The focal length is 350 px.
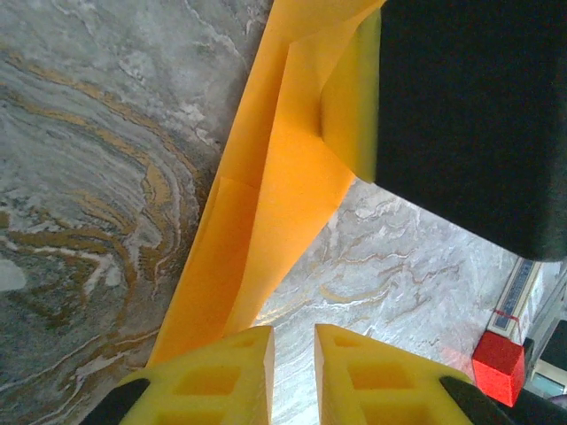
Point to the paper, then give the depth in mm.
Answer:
[283, 177], 104 mm

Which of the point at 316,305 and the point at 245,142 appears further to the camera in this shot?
the point at 316,305

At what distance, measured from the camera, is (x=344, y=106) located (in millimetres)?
84

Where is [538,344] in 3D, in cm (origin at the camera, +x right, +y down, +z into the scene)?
(34.1, 18.0, 46.8)

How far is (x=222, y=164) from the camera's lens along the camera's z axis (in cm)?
9.3

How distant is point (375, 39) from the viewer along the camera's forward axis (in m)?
0.069

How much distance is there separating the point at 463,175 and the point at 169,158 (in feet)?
0.210

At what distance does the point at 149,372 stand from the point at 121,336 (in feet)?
0.077

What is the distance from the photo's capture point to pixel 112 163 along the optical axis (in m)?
0.075

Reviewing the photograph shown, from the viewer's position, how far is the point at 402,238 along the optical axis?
0.168 m

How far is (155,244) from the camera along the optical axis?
8.6 cm

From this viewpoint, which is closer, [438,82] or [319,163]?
[438,82]

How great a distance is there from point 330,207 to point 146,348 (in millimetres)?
70

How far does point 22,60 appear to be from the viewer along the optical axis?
0.062 meters

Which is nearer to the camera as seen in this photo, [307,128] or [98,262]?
[98,262]

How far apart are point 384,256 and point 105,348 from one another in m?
0.118

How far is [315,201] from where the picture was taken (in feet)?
0.376

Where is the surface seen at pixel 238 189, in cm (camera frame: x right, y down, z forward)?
(-1.4, -0.6, 9.7)
